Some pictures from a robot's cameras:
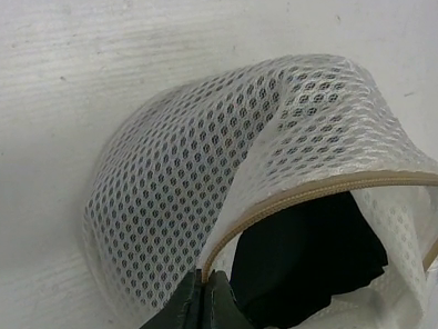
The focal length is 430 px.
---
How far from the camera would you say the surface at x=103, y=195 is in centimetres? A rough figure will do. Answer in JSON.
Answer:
{"value_cm": 21}
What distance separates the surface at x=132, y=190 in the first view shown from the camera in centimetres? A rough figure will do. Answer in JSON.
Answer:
{"value_cm": 20}
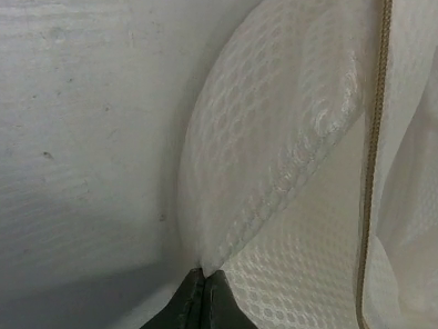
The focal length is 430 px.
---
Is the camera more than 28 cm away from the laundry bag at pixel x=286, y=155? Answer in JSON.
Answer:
{"value": false}
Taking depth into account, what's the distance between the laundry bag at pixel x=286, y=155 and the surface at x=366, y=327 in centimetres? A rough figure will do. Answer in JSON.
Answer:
{"value_cm": 9}
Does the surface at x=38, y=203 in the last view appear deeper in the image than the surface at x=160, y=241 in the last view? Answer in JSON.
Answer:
{"value": false}
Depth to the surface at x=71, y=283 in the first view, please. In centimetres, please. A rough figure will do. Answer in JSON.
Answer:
{"value_cm": 22}
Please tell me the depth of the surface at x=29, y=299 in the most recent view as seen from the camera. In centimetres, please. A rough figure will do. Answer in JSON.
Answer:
{"value_cm": 12}
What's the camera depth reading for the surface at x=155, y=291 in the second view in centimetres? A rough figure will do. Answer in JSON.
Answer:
{"value_cm": 15}
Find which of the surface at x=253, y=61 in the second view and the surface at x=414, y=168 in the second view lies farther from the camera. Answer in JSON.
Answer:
{"value": "surface at x=414, y=168 in the second view"}
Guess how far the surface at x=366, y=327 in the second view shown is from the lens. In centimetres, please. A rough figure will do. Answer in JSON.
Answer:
{"value_cm": 17}
